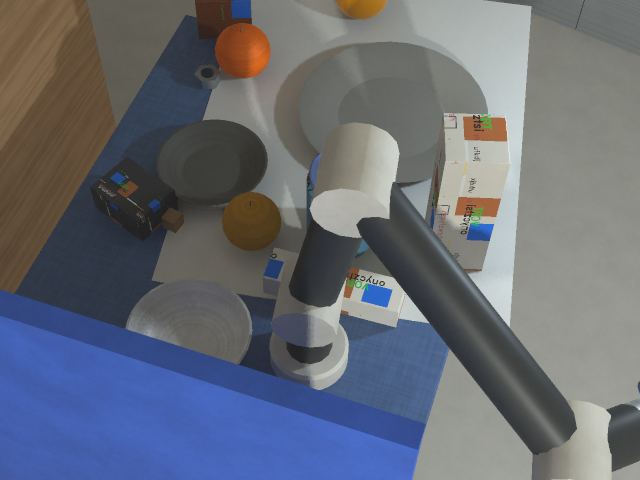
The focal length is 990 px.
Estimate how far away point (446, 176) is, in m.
1.09
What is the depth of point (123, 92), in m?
2.39
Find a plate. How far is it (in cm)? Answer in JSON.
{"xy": [390, 99], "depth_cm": 140.1}
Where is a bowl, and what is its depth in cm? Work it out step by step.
Location: (195, 318)
Edges: (143, 296), (251, 330)
Apparent span = √((251 − 143)² + (330 − 296)²) = 113 px
Real span ≈ 13.5 cm
Depth = focal length × real span / apparent span = 990 × 13.5 / 113 = 118.3 cm
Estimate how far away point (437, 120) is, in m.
1.38
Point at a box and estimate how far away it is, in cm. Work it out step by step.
Location: (133, 198)
Edges: (104, 175), (161, 217)
Apparent span = √((161 − 104)² + (217 − 175)²) = 71 px
Real span ≈ 9.2 cm
Depth = focal length × real span / apparent span = 990 × 9.2 / 71 = 128.3 cm
